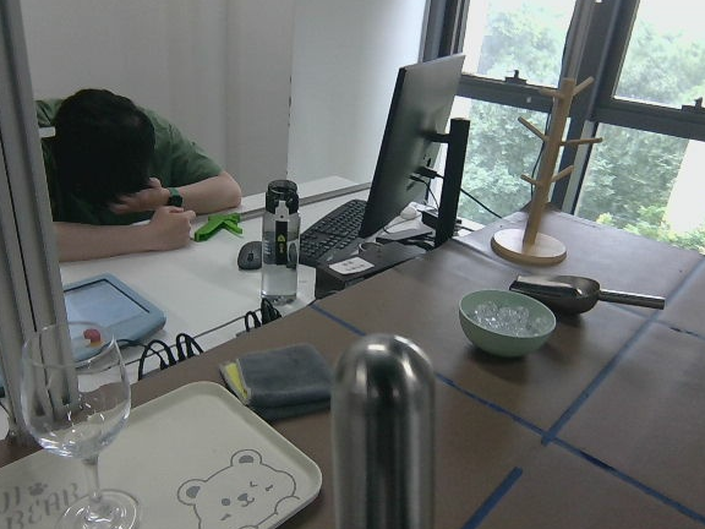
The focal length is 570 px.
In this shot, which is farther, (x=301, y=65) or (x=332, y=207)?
(x=301, y=65)

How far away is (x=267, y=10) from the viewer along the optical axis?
227.7 cm

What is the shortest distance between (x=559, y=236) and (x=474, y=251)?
24.2cm

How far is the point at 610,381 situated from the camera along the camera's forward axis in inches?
30.30

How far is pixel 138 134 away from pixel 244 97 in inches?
53.30

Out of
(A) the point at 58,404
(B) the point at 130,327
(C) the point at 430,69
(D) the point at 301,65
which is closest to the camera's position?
(A) the point at 58,404

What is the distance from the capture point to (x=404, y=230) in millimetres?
1400

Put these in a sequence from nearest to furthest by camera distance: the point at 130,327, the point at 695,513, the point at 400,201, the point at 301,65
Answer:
the point at 695,513 → the point at 130,327 → the point at 400,201 → the point at 301,65

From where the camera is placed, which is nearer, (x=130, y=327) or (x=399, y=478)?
(x=399, y=478)

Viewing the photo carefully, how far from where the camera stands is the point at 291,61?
230.1 centimetres

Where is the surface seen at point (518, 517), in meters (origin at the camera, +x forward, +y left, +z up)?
(0.553, -0.160, -0.245)

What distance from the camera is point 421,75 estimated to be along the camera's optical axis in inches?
40.22

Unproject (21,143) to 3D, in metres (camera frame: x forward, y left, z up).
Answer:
(0.472, 0.277, 0.101)

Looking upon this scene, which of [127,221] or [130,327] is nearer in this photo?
[130,327]

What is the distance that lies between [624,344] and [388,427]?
0.852m

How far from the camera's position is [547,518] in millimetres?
554

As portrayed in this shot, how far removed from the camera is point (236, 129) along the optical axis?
100.73 inches

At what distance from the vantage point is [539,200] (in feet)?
3.701

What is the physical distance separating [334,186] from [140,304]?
0.876 m

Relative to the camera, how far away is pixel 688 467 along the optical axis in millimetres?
633

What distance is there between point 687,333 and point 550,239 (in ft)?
1.165

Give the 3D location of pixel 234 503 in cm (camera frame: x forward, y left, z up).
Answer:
(53.7, 11.2, -22.6)

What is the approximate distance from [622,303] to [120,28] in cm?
232.4
